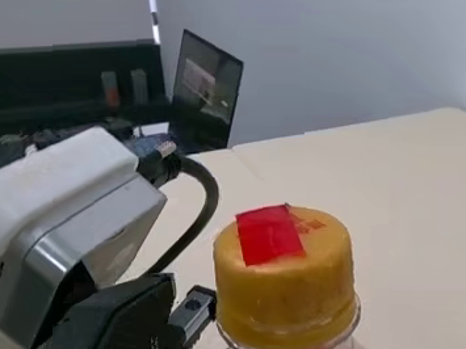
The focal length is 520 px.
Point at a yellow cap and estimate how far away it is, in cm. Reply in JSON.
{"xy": [285, 305], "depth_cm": 9.2}
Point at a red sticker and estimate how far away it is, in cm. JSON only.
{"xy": [268, 234], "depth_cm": 9.4}
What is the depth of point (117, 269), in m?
0.135
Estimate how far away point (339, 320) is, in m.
0.098
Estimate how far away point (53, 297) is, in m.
0.112
